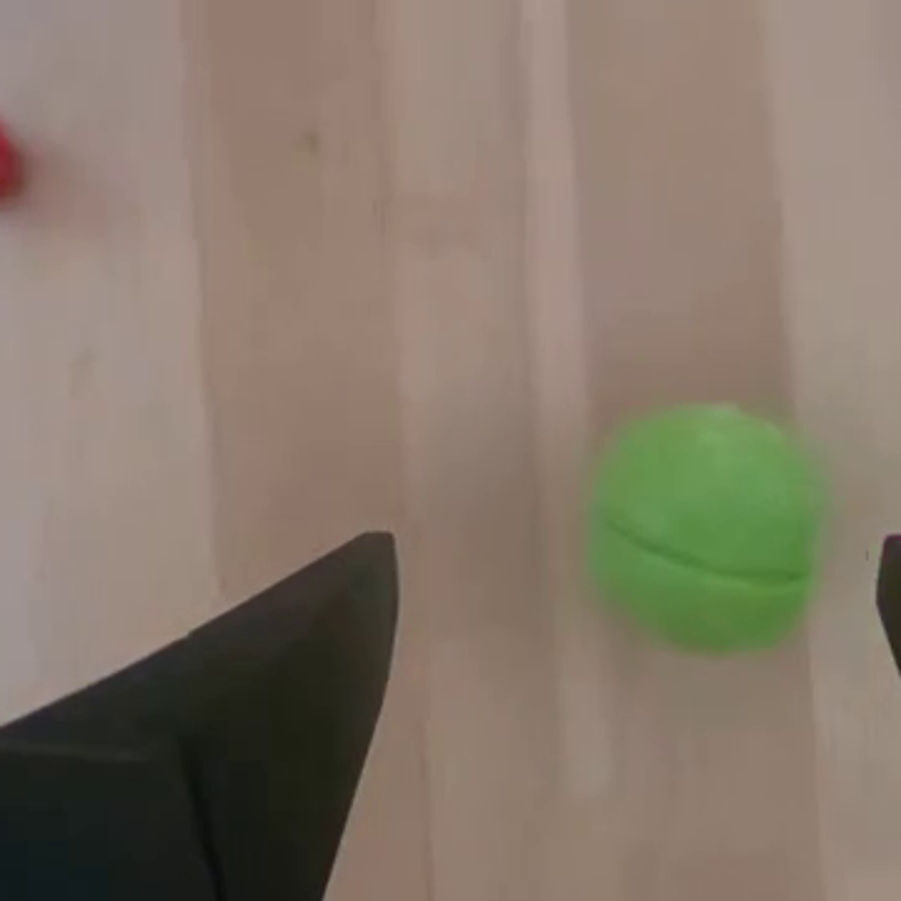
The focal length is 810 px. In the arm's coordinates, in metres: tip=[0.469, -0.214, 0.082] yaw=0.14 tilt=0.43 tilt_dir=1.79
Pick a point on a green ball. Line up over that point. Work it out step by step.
Green ball: at (707, 511)
Spot straight below the gripper: (607, 550)
Offset right in the image ≈ 0.018 m
Offset up in the image ≈ 0.009 m
Image right, in the arm's axes = (cos(yaw), sin(yaw)) = (cos(0.14), sin(0.14)) = (0.990, 0.140)
Image up, in the arm's axes = (-sin(yaw), cos(yaw)) = (-0.140, 0.990)
Move = offset right · image right + offset up · image up = 0.018 · (0.990, 0.140) + 0.009 · (-0.140, 0.990) = (0.017, 0.011) m
Target = tip + move = (0.469, -0.214) + (0.017, 0.011) = (0.486, -0.203) m
Distance to move = √(0.017² + 0.011²) = 0.02025 m
Lined up to begin with (within 0.02 m)? 0.02025 ≥ 0.02, so no
